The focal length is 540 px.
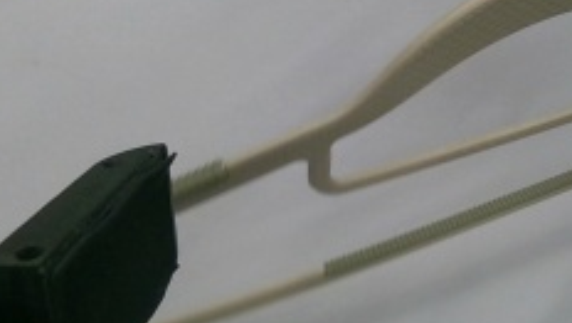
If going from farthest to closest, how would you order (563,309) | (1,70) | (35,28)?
(35,28) > (1,70) > (563,309)

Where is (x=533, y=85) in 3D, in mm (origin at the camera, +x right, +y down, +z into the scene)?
(151, -47, 311)

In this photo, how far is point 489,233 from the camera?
9.81 inches

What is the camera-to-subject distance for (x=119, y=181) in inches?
3.30

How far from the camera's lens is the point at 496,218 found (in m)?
0.250

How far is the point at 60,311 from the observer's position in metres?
0.067

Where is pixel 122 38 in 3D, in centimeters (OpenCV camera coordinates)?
(-10.6, -8.1, 35.7)

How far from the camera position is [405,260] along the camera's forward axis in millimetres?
243

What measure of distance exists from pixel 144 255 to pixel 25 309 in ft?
0.071

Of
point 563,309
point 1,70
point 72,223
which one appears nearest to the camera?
point 72,223

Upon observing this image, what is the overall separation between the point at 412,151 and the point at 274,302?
0.360 ft

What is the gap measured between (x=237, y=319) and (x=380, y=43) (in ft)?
0.658

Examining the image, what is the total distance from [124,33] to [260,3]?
0.306 feet

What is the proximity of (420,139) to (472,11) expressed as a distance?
0.540 ft

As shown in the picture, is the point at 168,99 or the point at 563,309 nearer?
the point at 563,309

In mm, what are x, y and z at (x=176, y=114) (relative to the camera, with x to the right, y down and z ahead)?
(-61, -27, 311)

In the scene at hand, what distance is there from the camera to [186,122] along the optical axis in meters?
0.307

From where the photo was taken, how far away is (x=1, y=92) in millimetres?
330

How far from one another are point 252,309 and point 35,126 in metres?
0.167

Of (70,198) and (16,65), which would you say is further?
(16,65)

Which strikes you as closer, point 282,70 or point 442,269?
point 442,269

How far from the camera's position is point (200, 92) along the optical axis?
32.1cm

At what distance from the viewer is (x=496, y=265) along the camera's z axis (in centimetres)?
23.8
